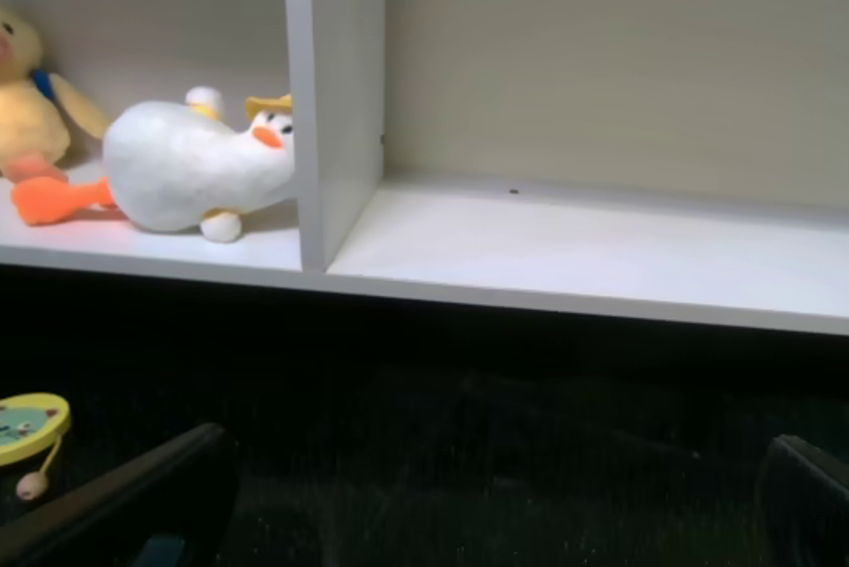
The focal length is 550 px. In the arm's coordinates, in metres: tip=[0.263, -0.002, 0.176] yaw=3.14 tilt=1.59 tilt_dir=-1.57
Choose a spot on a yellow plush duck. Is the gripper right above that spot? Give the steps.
Yellow plush duck: pixel (17, 138)
Where the gripper would land: below the image
Gap right in the image ≈ -0.320 m
Gap up in the image ≈ 0.280 m
Image right, in the arm's axes = (cos(yaw), sin(yaw)) = (cos(3.14), sin(3.14)) = (-1.000, 0.002)
Image up, in the arm's axes = (-sin(yaw), cos(yaw)) = (-0.002, -1.000)
Move = gap right × image right + gap up × image up = -0.320 × (-1.000, 0.002) + 0.280 × (-0.002, -1.000) = (0.319, -0.281) m
Target = tip + move = (0.263, -0.002) + (0.319, -0.281) = (0.582, -0.283) m
Length of the move = √(0.319² + (-0.281)²) = 0.425 m
Lined up (within 0.02 m)? 0.425 ≥ 0.02, so no
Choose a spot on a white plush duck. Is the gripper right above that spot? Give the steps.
White plush duck: pixel (195, 174)
Where the gripper would land: below the image
Gap right in the image ≈ -0.169 m
Gap up in the image ≈ 0.215 m
Image right, in the arm's axes = (cos(yaw), sin(yaw)) = (cos(3.14), sin(3.14)) = (-1.000, 0.002)
Image up, in the arm's axes = (-sin(yaw), cos(yaw)) = (-0.002, -1.000)
Move = gap right × image right + gap up × image up = -0.169 × (-1.000, 0.002) + 0.215 × (-0.002, -1.000) = (0.169, -0.215) m
Target = tip + move = (0.263, -0.002) + (0.169, -0.215) = (0.432, -0.217) m
Length of the move = √(0.169² + (-0.215)²) = 0.273 m
Lined up (within 0.02 m)? 0.273 ≥ 0.02, so no
